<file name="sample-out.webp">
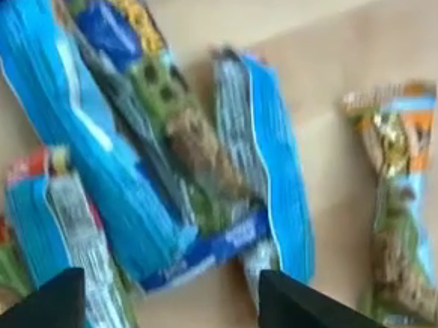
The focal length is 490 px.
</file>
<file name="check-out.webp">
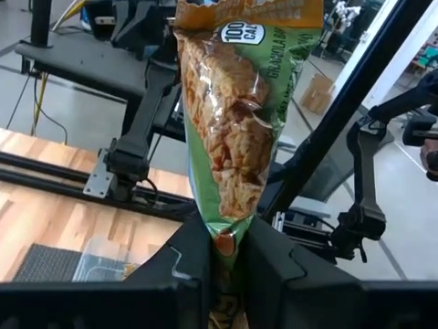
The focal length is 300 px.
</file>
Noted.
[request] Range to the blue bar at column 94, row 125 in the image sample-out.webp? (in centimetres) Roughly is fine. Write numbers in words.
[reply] Eighteen centimetres.
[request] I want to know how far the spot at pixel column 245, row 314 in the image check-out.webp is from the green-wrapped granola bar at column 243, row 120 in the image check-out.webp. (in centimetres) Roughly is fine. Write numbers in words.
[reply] Six centimetres.
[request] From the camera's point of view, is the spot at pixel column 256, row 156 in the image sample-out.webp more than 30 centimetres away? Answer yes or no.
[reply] No.
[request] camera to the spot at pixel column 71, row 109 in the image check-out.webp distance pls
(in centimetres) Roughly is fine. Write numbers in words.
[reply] Two hundred thirty-seven centimetres.
